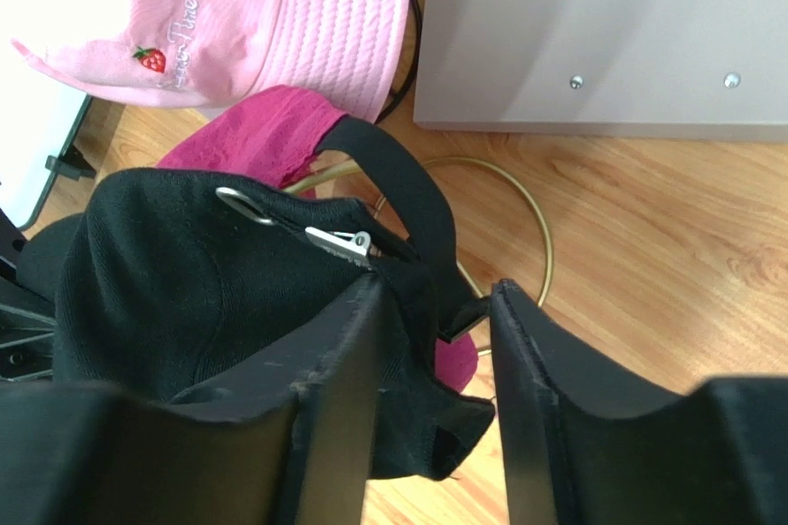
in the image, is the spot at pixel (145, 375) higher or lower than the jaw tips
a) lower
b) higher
a) lower
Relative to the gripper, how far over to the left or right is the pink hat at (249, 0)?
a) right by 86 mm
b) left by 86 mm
b) left by 86 mm
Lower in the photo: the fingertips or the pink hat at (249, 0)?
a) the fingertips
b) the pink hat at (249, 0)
a) the fingertips
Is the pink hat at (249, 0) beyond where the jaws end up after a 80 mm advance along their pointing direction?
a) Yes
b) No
a) Yes
